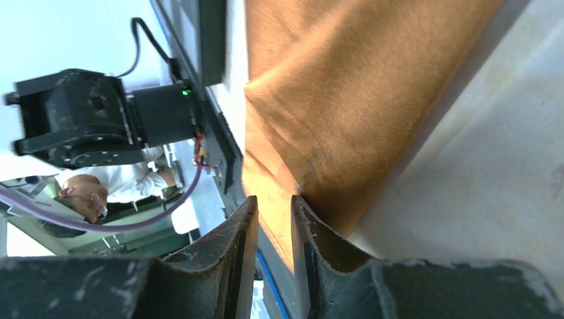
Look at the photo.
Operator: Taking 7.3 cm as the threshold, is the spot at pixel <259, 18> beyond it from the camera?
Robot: yes
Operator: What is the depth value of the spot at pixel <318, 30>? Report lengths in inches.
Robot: 3.8 in
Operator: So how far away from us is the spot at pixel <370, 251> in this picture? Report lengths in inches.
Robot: 4.7 in
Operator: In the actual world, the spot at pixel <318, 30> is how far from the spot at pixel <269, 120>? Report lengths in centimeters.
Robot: 5.1 cm
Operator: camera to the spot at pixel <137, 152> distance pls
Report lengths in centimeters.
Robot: 28.3 cm
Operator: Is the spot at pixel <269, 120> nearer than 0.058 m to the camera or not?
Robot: no
